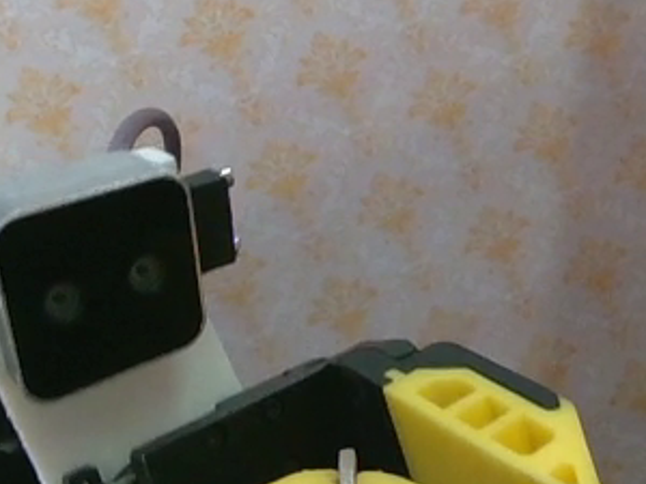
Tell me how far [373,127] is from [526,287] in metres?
0.19

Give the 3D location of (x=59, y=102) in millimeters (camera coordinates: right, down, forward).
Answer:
(-200, -107, 642)

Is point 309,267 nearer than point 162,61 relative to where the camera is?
No

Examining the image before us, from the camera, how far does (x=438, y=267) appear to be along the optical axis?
70.5cm

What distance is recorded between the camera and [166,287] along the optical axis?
0.18 meters

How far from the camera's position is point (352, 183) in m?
0.68

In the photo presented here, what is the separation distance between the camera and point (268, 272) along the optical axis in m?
0.69

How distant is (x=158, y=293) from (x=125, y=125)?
0.48 m

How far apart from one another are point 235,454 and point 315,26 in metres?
0.51

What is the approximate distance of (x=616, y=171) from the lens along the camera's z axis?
2.323 feet

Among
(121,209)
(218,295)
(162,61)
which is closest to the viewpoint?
(121,209)

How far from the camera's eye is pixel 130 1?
0.63 metres

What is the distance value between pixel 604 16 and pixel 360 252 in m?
0.28

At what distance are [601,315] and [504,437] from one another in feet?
1.96

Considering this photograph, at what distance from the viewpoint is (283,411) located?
0.653 feet

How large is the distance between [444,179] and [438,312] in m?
0.11

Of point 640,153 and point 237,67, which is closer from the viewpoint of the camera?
point 237,67

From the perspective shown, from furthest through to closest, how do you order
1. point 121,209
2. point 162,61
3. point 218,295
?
point 218,295 → point 162,61 → point 121,209

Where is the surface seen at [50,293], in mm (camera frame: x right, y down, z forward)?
(-54, 10, 171)

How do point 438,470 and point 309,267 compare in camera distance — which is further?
point 309,267

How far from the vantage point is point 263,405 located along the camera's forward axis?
7.74 inches

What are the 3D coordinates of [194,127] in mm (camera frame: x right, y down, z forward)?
(-100, -90, 658)

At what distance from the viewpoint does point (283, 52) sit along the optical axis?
655 mm
